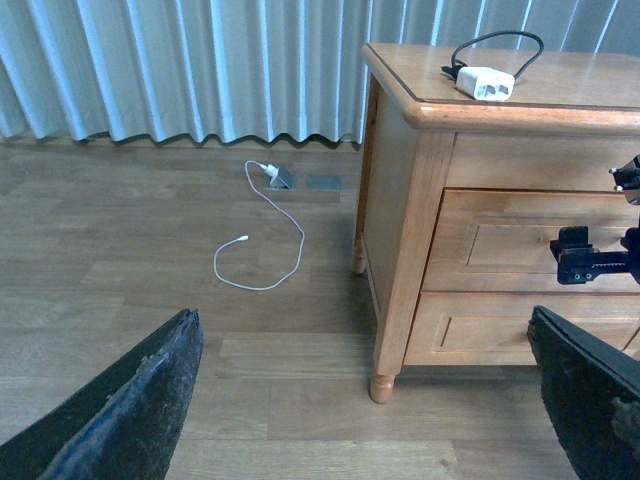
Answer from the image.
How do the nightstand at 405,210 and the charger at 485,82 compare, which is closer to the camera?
charger

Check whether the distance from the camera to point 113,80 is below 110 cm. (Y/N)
N

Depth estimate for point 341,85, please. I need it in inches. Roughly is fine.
63

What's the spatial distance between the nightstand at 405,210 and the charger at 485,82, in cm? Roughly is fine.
15

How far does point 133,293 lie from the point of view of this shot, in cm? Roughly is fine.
92

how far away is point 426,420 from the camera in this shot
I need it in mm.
665

